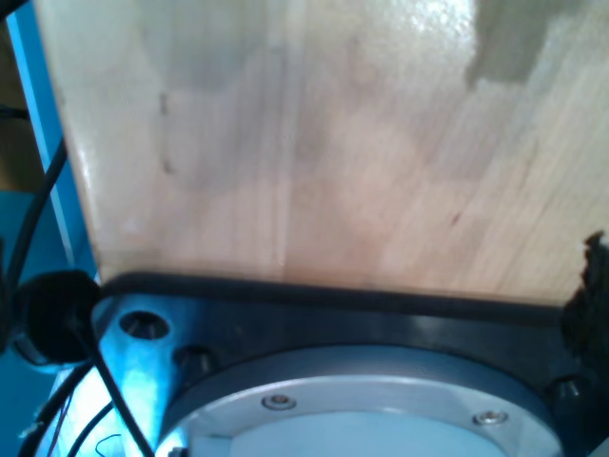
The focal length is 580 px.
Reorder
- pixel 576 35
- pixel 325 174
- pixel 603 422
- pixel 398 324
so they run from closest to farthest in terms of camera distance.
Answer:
pixel 576 35, pixel 325 174, pixel 398 324, pixel 603 422

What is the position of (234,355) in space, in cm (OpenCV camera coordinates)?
(-1.8, 3.2, 15.1)

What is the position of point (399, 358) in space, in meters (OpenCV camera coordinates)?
(0.024, 0.031, 0.142)

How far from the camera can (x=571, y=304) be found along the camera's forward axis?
0.141m

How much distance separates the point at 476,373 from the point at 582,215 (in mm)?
48

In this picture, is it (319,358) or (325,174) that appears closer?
(325,174)

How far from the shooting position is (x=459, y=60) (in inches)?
3.89

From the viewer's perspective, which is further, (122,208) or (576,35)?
(122,208)

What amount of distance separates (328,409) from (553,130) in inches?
3.40

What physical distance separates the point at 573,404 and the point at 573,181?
78mm

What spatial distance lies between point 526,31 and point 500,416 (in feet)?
0.321

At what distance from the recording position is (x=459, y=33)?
0.314 feet

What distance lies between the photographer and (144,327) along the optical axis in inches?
5.69

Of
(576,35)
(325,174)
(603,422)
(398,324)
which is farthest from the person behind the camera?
(603,422)

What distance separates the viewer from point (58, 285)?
15.0cm

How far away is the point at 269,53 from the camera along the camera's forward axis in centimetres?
9.9

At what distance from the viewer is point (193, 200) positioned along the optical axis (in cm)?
12.2

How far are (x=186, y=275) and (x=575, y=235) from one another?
88mm

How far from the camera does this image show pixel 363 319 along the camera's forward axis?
5.46 inches

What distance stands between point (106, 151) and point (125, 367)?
0.222ft

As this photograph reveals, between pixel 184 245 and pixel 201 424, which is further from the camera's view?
pixel 201 424

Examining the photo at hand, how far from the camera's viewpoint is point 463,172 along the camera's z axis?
0.115 metres

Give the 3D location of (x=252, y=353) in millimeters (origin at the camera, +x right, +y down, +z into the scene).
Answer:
(-13, 31, 149)
